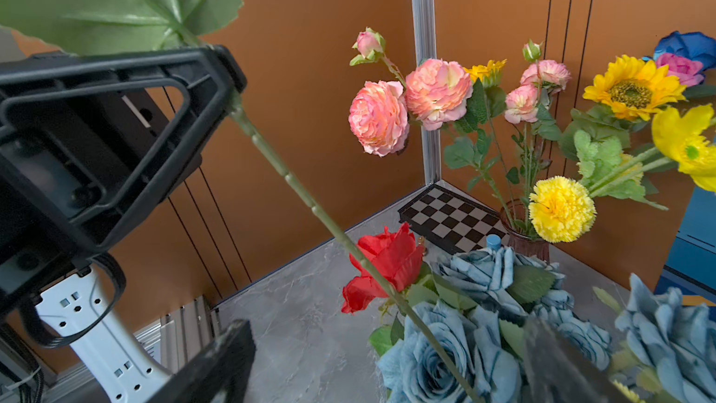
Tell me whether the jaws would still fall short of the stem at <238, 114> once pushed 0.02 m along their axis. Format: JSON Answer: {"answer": true}
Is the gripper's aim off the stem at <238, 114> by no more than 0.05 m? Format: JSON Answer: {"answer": false}
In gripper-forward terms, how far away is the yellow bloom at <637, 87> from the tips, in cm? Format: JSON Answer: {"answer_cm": 30.2}
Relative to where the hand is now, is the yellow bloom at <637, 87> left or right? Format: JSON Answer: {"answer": "right"}
